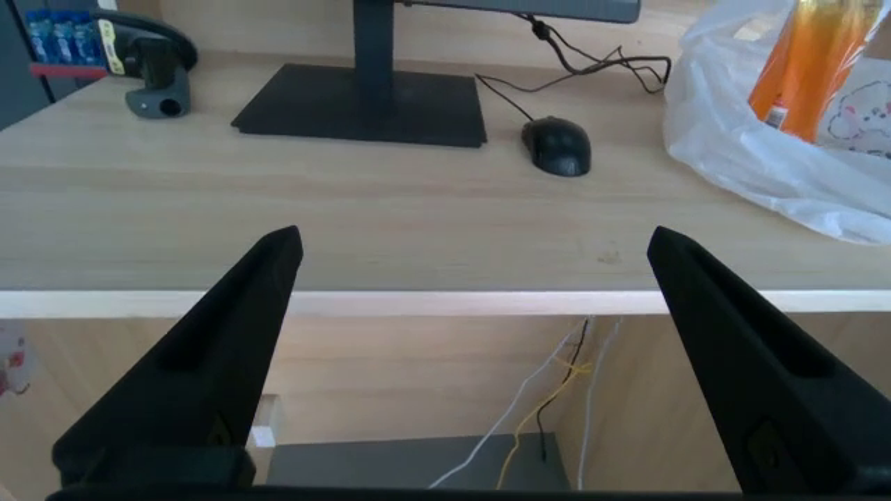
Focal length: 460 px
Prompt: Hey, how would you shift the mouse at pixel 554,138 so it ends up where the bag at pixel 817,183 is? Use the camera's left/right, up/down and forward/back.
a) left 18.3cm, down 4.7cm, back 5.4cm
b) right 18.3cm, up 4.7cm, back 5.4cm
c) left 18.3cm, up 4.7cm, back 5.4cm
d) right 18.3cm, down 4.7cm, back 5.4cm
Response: d

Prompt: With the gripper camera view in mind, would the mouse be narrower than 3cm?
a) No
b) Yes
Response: a

